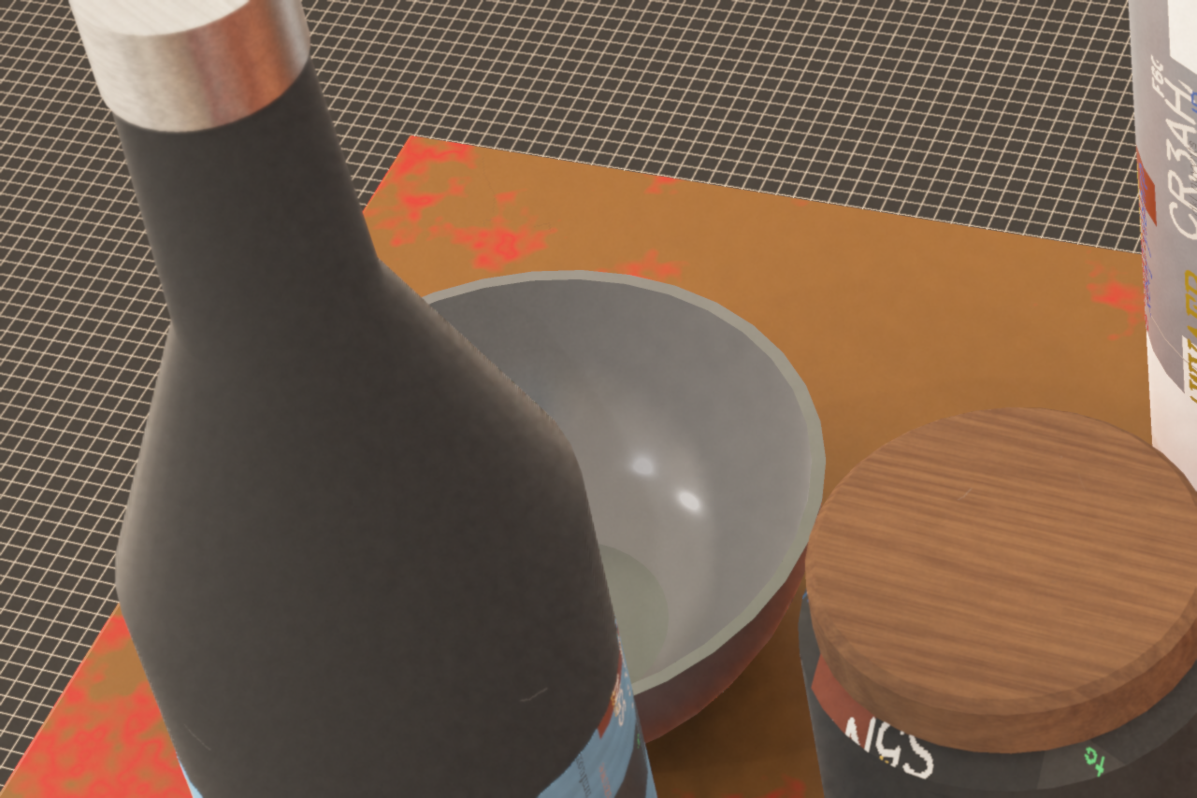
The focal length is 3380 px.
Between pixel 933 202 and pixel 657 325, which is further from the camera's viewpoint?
pixel 933 202

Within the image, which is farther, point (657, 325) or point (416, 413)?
point (657, 325)

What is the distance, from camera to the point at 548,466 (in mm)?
526

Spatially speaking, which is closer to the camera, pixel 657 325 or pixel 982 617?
pixel 982 617

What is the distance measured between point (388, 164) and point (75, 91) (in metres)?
0.24

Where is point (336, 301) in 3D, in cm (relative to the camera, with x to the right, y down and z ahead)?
(-3.8, -1.4, 48.6)

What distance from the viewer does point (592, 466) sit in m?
0.78

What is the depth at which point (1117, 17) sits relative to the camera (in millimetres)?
2108

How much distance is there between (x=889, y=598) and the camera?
2.041 ft

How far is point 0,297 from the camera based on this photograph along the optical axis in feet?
6.84

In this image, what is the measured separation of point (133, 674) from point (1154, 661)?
26.6cm

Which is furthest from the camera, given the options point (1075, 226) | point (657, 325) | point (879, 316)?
point (1075, 226)

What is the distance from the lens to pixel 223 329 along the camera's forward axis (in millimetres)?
484

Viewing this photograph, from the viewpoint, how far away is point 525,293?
770 mm

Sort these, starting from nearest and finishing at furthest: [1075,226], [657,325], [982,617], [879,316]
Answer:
1. [982,617]
2. [657,325]
3. [879,316]
4. [1075,226]

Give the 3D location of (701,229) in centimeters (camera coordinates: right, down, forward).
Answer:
(2.6, -4.3, 84.7)

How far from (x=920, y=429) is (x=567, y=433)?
0.486 feet

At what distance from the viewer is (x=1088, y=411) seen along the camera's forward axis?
0.78 metres

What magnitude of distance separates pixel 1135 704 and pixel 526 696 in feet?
0.45

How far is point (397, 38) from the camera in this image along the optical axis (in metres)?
2.20

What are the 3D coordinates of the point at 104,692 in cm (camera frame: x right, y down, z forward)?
(-11.3, 6.7, 77.0)

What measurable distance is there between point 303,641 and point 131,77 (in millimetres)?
98

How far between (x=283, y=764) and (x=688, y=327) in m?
0.26
